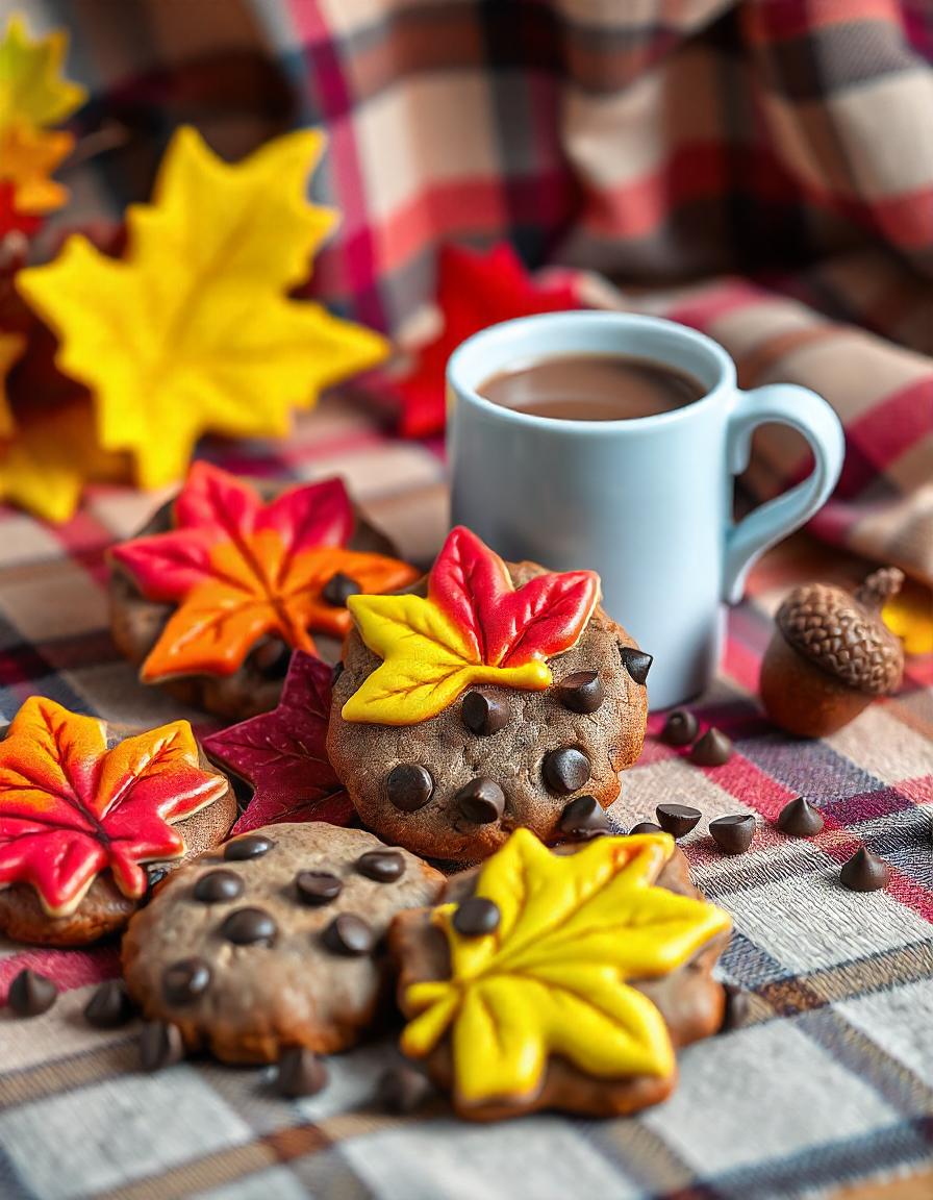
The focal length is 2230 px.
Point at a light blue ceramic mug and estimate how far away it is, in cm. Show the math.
Position in the image: (631, 481)
Edge pixels: (451, 363), (753, 560)
Apparent size = sqrt((753 - 451)^2 + (560 - 363)^2) = 361 px
Real size ≈ 9.7 cm
Depth = focal length * real size / apparent size = 2230 * 9.7 / 361 = 59.9 cm
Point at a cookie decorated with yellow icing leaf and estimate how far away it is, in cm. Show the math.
Position in the image: (560, 978)
Edge pixels: (404, 1028), (730, 923)
Apparent size = sqrt((730 - 404)^2 + (1028 - 923)^2) = 342 px
Real size ≈ 7.5 cm
Depth = focal length * real size / apparent size = 2230 * 7.5 / 342 = 48.9 cm
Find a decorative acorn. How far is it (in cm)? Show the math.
Position in the image: (830, 655)
Edge pixels: (783, 727), (888, 567)
Apparent size = sqrt((888 - 783)^2 + (727 - 567)^2) = 191 px
Real size ≈ 5.1 cm
Depth = focal length * real size / apparent size = 2230 * 5.1 / 191 = 59.5 cm
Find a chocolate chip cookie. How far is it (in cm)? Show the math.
Position in the image: (274, 940)
Edge pixels: (136, 1002), (434, 870)
Apparent size = sqrt((434 - 136)^2 + (1002 - 870)^2) = 326 px
Real size ≈ 7.3 cm
Depth = focal length * real size / apparent size = 2230 * 7.3 / 326 = 49.9 cm
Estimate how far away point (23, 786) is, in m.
0.539
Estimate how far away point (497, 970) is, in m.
0.491
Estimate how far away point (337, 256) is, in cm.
77.3
